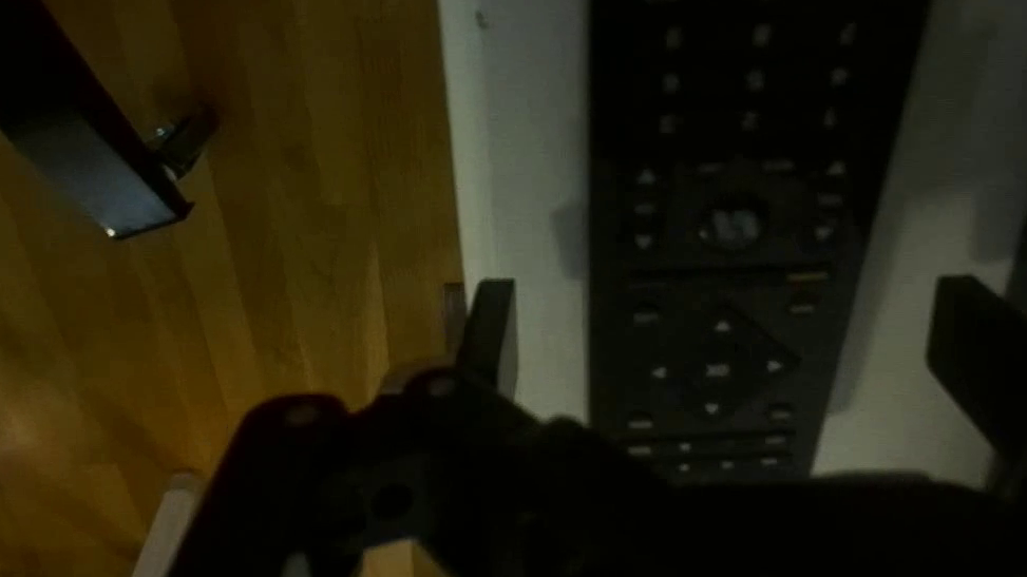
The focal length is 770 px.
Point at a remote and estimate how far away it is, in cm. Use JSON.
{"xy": [742, 158], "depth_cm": 14.9}
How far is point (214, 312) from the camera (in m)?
0.945
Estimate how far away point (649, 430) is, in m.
0.187
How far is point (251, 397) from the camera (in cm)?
102.7
